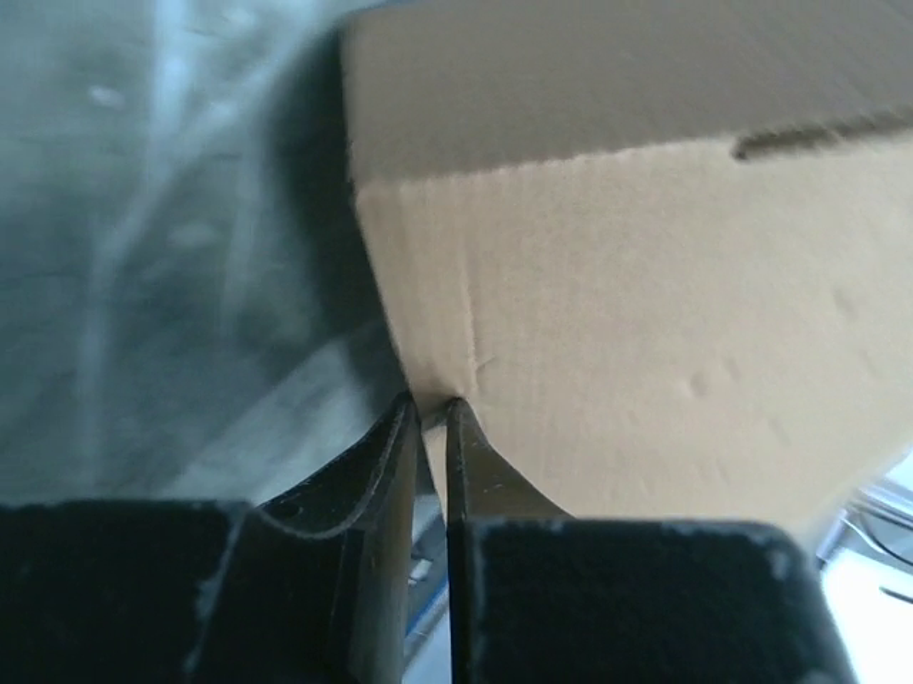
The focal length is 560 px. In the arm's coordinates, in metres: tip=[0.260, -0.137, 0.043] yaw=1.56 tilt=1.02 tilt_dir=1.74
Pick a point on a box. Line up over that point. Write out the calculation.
Box: at (642, 271)
Where the gripper would land: (320, 356)
Error right in the picture ≈ 0.027 m
Error up in the picture ≈ 0.044 m
Picture right, in the arm's axes = (cos(yaw), sin(yaw)) = (cos(1.56), sin(1.56)) = (0.011, 1.000)
Picture up, in the arm's axes = (-sin(yaw), cos(yaw)) = (-1.000, 0.011)
Move = error right · picture right + error up · picture up = 0.027 · (0.011, 1.000) + 0.044 · (-1.000, 0.011) = (-0.044, 0.027) m
Goal = tip + move = (0.260, -0.137) + (-0.044, 0.027) = (0.216, -0.110) m
Distance to move = √((-0.044)² + 0.027²) = 0.052 m
Already lined up (within 0.02 m)? 0.052 ≥ 0.02, so no
